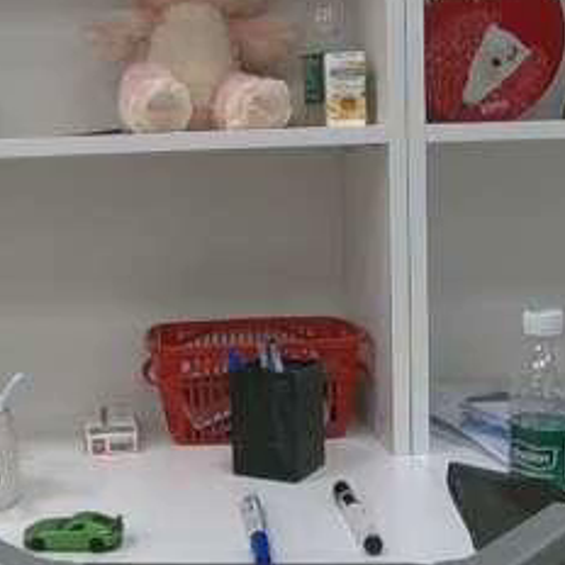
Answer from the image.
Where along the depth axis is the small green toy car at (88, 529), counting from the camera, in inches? About 30 in from the camera.
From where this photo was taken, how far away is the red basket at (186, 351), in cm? 100 cm or so.
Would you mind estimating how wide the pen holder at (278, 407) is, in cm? My estimate is 9 cm.
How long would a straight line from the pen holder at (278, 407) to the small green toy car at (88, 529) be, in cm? They're about 24 cm apart.
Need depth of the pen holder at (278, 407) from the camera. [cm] Roughly 91 cm from the viewpoint.
